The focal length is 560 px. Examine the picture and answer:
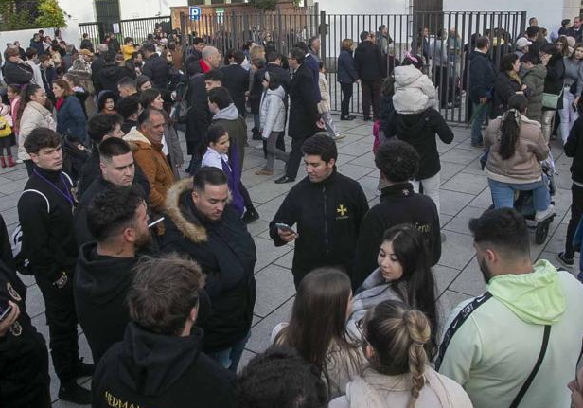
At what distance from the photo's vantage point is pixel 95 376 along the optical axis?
2160 millimetres

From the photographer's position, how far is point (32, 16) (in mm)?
21436

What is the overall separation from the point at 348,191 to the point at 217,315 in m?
1.18

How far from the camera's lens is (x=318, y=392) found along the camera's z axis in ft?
5.03

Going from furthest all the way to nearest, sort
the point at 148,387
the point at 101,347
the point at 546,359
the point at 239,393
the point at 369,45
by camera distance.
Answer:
1. the point at 369,45
2. the point at 101,347
3. the point at 546,359
4. the point at 148,387
5. the point at 239,393

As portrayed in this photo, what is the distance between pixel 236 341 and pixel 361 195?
1221mm

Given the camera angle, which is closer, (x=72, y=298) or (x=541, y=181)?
(x=72, y=298)

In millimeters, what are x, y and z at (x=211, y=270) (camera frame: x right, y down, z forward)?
(-429, 343, 3007)

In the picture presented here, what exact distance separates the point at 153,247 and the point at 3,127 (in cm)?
698

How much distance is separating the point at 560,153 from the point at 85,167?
24.2 feet

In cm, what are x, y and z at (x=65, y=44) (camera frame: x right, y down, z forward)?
(-716, -503, 1706)

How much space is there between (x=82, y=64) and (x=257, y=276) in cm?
759

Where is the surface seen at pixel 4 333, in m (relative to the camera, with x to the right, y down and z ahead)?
(-1.30, 0.58, 2.55)

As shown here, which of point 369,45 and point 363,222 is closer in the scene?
point 363,222

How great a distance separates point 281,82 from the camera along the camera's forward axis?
7.89 m

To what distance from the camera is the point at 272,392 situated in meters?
1.47

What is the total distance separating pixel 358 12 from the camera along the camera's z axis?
19639mm

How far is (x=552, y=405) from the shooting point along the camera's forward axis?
2.43m

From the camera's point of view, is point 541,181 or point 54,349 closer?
point 54,349

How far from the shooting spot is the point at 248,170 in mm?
8578

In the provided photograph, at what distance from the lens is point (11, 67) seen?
33.2 feet

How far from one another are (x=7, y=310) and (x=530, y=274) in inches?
90.4

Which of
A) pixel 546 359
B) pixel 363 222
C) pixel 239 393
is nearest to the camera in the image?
pixel 239 393
